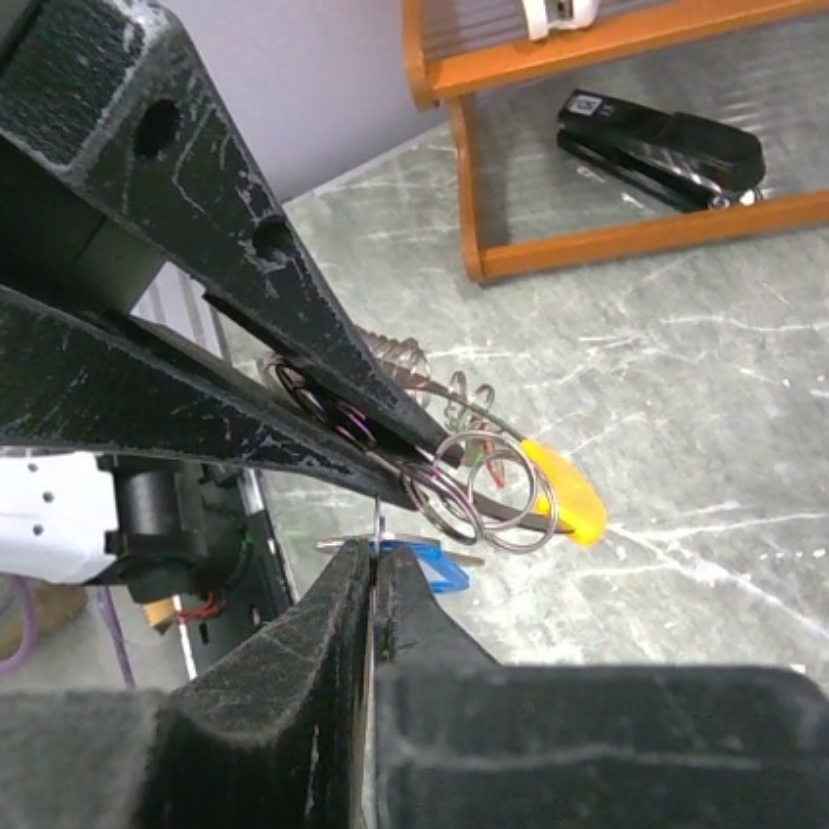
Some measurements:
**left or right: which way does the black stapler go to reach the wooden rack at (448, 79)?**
Left

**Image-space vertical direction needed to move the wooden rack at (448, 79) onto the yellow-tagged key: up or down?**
Down

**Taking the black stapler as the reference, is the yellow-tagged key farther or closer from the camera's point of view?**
Closer

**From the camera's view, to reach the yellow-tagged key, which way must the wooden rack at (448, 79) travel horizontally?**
Right

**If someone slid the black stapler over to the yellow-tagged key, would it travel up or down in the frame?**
Down

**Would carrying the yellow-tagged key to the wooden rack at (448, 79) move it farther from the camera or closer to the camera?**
Farther

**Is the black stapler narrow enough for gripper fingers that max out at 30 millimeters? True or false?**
False

